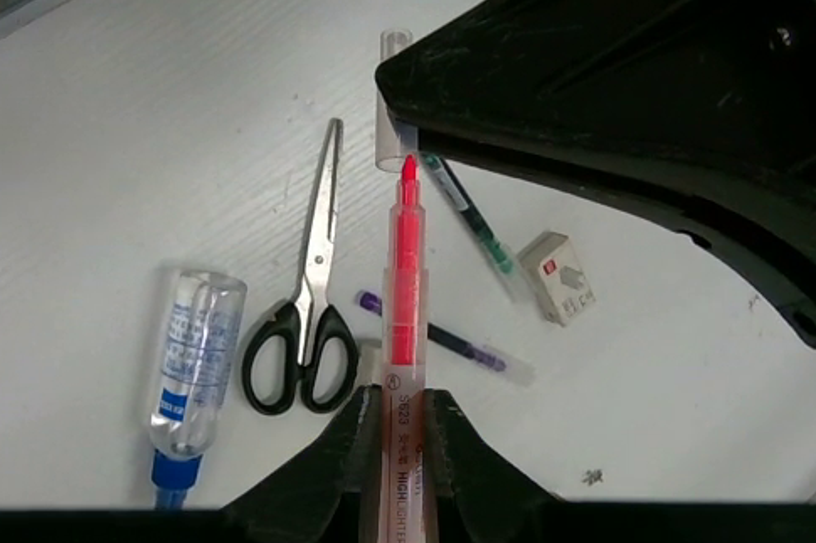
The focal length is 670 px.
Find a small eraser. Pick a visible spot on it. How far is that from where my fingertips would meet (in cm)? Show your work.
Where the fingertips would meet: at (400, 402), depth: about 14.9 cm
Small eraser: at (552, 269), depth: about 40.6 cm
Ahead = object depth - fingertip depth = 40.6 - 14.9 = 25.7 cm
Right of the fingertips: about 9.3 cm
Down from the fingertips: about -4.5 cm
Total distance = sqrt(ahead^2 + right^2 + down^2) = sqrt(25.7^2 + 9.3^2 + (-4.5)^2) = 27.7 cm
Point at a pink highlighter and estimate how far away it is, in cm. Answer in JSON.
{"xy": [408, 278], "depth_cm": 14.2}
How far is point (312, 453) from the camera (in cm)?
10.3
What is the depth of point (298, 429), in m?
0.372
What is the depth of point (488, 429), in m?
0.441
